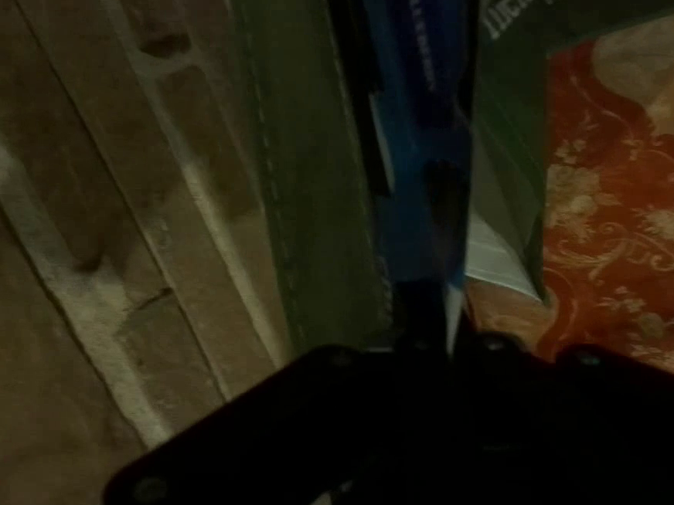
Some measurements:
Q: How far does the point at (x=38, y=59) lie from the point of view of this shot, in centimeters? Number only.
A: 38.2
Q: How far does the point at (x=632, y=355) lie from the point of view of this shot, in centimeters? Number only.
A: 76.9
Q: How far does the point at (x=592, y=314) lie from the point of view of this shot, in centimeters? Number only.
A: 77.3
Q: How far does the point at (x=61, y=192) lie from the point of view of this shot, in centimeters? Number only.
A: 40.5
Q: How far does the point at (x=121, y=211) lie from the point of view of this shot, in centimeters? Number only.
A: 43.4
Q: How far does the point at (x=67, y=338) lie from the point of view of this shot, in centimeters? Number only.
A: 42.6
